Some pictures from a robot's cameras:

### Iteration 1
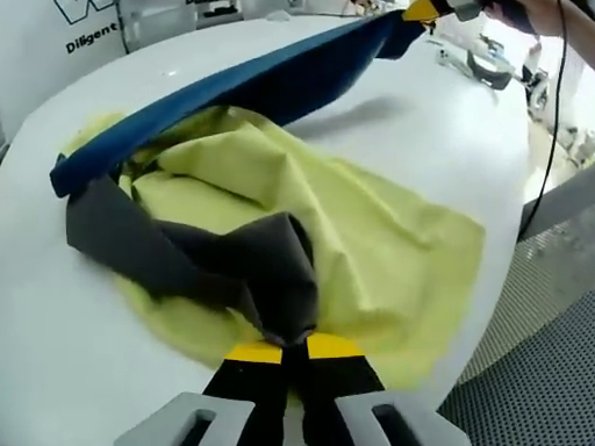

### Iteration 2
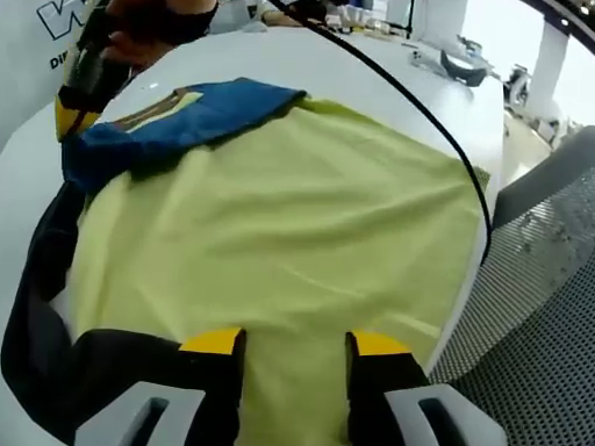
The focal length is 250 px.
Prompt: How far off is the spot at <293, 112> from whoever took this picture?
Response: About 26.7 cm.

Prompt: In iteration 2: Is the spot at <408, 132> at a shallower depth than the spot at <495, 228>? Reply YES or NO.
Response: NO.

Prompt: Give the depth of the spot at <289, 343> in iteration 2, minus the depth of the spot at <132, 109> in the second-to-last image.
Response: -16.3 cm.

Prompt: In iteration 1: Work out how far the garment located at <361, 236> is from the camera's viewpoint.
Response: About 14.6 cm.

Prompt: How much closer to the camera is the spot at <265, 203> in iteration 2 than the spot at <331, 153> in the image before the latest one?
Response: 3.4 cm.

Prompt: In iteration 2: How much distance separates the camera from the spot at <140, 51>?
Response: About 12.4 cm.

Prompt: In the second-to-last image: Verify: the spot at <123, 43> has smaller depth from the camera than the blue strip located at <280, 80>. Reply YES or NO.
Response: NO.

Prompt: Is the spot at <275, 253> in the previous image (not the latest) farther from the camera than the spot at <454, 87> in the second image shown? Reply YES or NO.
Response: NO.

